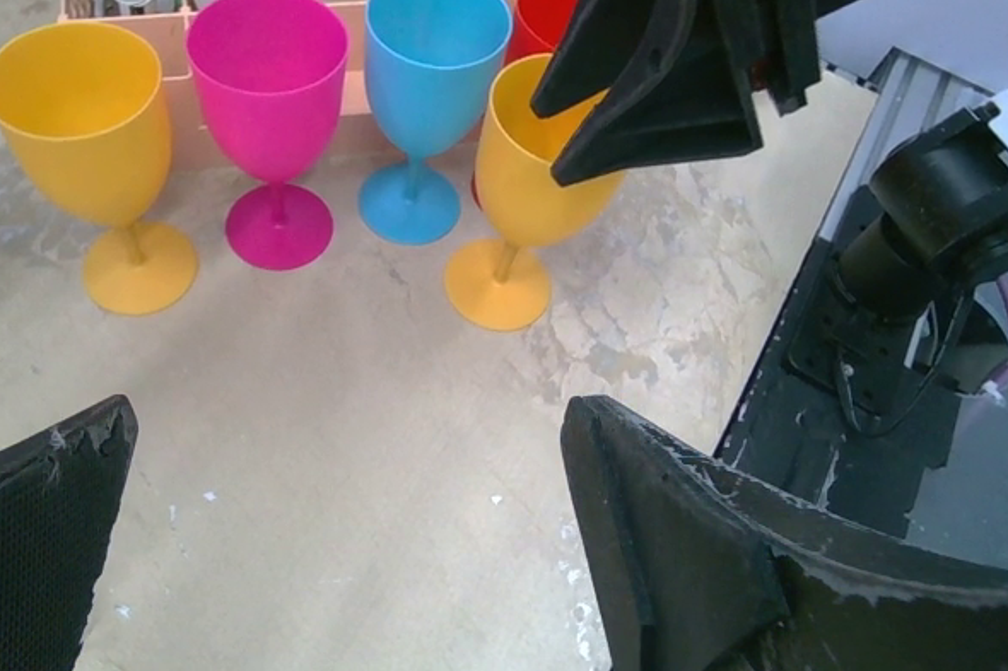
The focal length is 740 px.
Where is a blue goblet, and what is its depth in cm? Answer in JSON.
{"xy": [438, 16], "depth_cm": 44.4}
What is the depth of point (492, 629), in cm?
39.2
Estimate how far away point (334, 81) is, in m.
0.375
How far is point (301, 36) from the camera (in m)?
0.414
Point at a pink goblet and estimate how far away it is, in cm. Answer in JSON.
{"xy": [267, 45], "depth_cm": 41.7}
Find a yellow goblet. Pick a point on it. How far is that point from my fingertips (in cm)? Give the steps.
Where the fingertips would meet: pixel (363, 411), depth ≈ 14.8 cm
Yellow goblet: pixel (72, 75), depth ≈ 39.0 cm
Forward = object depth - fingertip depth = 39.0 - 14.8 = 24.2 cm
Right of the fingertips ≈ -16.8 cm
Down from the fingertips ≈ -13.8 cm
Straight-line distance = sqrt(forward^2 + right^2 + down^2) = sqrt(24.2^2 + (-16.8)^2 + (-13.8)^2) = 32.5 cm
